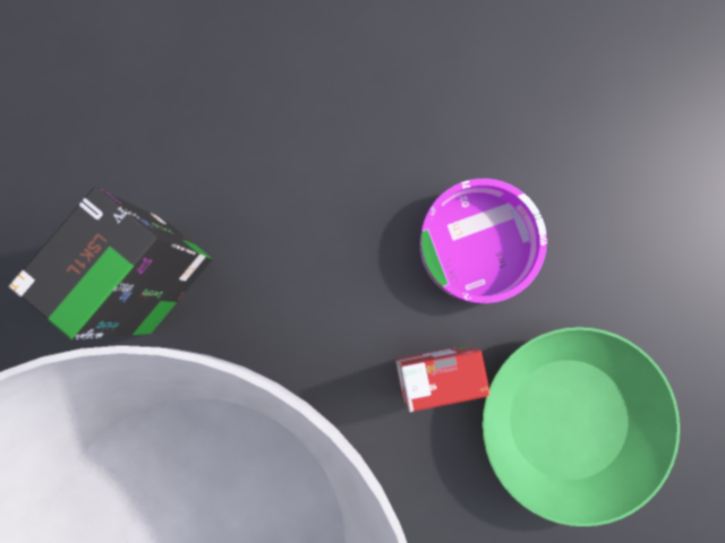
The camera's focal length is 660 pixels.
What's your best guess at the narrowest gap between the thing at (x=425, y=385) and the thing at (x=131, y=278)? 11.7 cm
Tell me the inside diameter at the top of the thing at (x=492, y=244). 6.0 cm
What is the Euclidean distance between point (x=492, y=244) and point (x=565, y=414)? 10.1 cm
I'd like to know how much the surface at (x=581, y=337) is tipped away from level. 54°
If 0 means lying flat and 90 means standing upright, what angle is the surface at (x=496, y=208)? 0°
